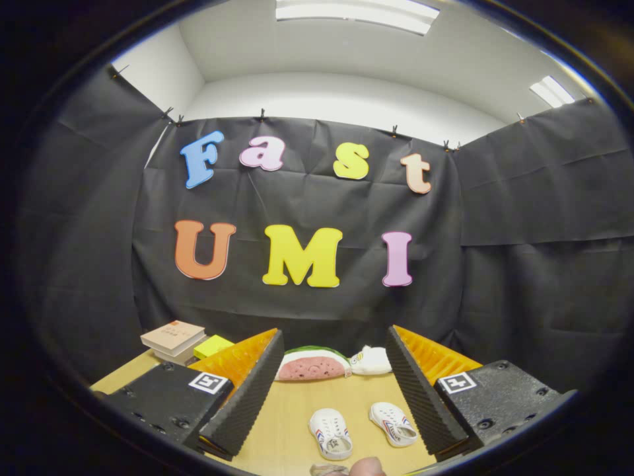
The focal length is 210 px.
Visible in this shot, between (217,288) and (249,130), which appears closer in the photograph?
(217,288)

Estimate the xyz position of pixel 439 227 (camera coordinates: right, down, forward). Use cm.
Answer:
(66.1, -6.8, 102.0)

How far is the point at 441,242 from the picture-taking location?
3.293 ft

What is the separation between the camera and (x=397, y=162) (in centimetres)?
107.4

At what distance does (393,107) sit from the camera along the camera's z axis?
1233 millimetres

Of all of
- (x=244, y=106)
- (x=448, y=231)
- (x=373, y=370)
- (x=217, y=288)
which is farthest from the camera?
(x=244, y=106)

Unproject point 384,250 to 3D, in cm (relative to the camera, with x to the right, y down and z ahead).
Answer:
(32.4, 6.7, 98.7)

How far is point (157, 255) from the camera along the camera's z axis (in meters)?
0.882

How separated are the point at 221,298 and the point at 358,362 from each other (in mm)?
677

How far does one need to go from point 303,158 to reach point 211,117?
873 millimetres

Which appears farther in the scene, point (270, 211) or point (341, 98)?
point (341, 98)

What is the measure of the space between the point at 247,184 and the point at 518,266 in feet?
4.464

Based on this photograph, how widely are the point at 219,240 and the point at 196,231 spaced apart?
0.483 ft

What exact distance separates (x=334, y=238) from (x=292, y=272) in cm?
26.3

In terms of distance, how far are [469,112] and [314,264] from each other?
2238mm

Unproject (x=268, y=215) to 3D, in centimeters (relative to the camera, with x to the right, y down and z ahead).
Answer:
(-23.0, -12.3, 98.4)

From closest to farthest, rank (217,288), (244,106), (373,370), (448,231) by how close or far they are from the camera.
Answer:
(373,370)
(217,288)
(448,231)
(244,106)

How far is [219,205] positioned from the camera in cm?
98.0

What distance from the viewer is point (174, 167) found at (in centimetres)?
99.0

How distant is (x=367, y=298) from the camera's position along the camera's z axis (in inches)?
37.28

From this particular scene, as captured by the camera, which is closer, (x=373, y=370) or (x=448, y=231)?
(x=373, y=370)

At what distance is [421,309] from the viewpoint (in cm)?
95.4

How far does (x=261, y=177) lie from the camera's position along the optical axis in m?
1.009
